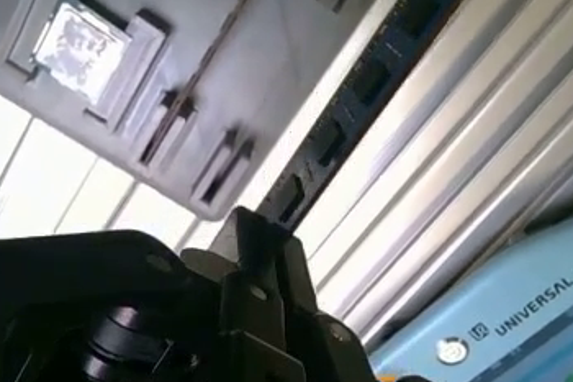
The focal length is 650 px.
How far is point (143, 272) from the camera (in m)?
0.11
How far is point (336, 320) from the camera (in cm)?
12.2
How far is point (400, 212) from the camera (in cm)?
34.8
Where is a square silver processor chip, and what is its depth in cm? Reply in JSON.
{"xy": [82, 46], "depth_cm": 30.2}
